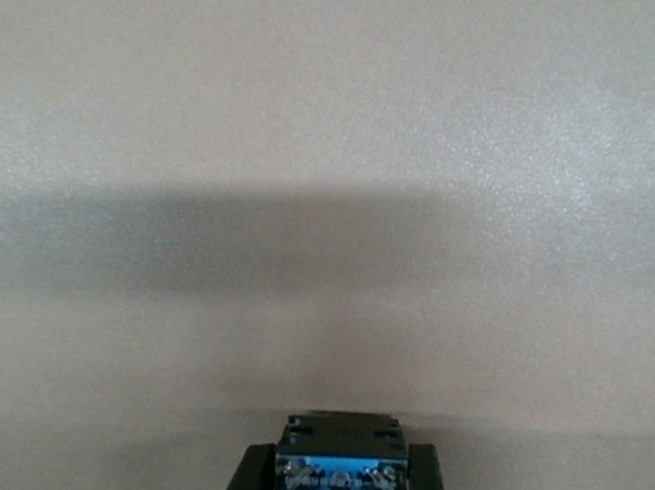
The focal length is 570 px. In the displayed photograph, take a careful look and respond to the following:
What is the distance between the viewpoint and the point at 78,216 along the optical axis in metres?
0.171

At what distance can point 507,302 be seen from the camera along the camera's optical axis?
15.6 cm

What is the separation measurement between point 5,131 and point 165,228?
5.4 cm

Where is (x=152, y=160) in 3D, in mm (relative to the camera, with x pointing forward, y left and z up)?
(167, 49, 24)

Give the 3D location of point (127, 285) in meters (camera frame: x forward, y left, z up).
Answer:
(0.171, 0.058, -0.012)

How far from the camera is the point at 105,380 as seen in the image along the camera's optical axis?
6.86 inches

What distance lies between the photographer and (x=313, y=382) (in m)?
0.166

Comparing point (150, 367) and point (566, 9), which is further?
point (150, 367)

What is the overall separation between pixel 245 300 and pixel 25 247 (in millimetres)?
67

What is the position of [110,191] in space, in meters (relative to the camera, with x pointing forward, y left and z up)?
(0.169, 0.062, 0.015)

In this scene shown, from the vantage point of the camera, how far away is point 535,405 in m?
0.157

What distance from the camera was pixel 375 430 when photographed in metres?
0.150

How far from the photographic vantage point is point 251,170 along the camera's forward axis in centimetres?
16.3

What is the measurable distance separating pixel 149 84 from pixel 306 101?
4.5cm

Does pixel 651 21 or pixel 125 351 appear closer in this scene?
pixel 651 21

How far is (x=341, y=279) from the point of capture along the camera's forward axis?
0.162m

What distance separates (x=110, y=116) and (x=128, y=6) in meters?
0.031

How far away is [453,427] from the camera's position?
16.1 cm

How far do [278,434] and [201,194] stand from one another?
7.4 centimetres

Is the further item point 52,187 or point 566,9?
point 52,187
